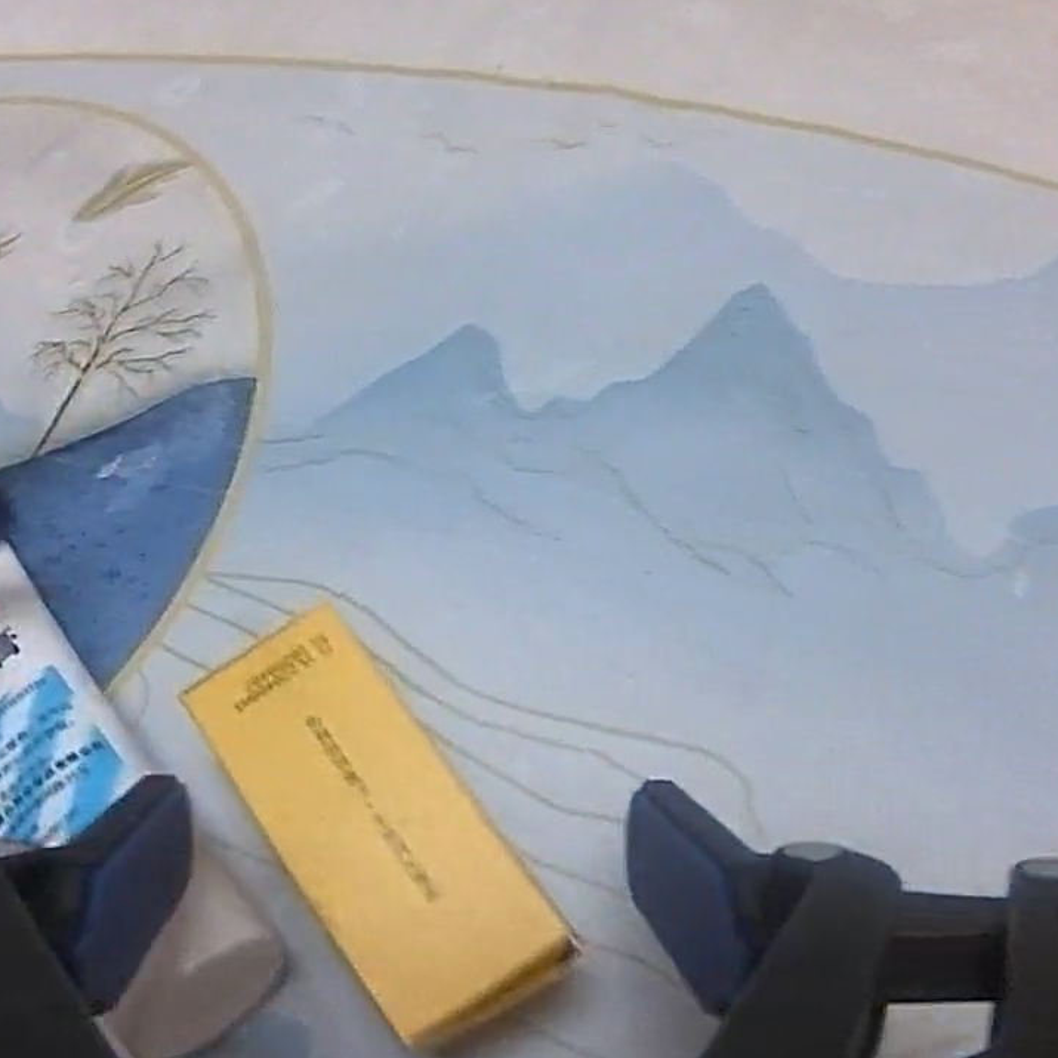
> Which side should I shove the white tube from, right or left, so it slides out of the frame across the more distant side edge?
Left.
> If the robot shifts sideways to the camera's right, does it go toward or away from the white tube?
Away from.
